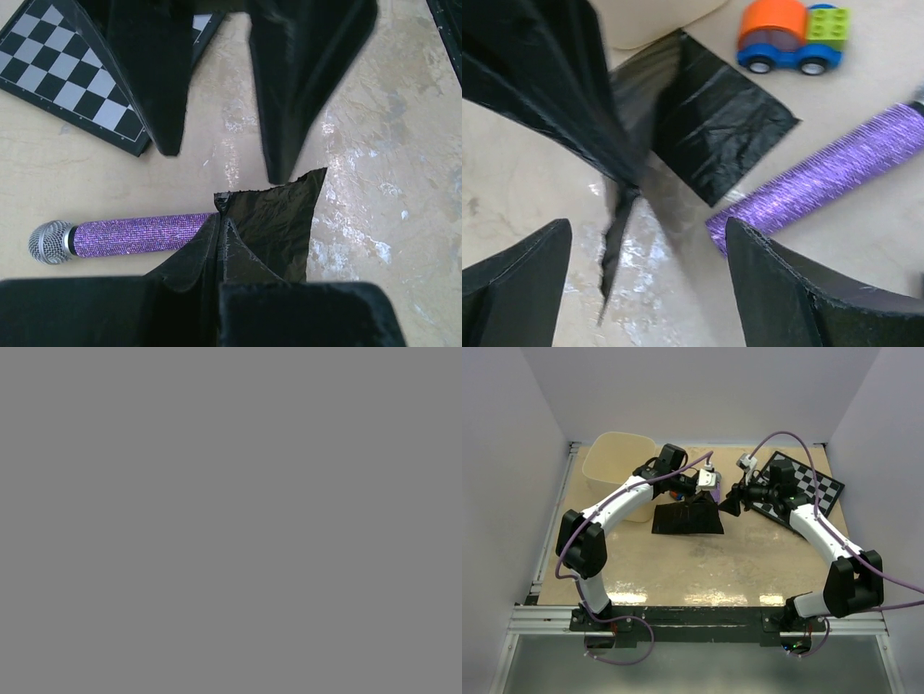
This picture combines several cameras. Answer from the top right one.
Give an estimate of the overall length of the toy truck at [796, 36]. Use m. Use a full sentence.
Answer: At its longest, the toy truck at [796, 36] measures roughly 0.090 meters.
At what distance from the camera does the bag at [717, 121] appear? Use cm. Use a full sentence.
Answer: In camera coordinates, the bag at [717, 121] has a depth of 36.6 centimeters.
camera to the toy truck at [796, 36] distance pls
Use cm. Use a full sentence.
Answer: From the lens, the toy truck at [796, 36] is about 32.3 centimeters away.
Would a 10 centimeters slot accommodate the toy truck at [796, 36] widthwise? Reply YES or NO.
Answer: YES
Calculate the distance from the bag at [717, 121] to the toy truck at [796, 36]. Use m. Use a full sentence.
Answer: The 3D distance between the bag at [717, 121] and the toy truck at [796, 36] comes to 0.102 meters.
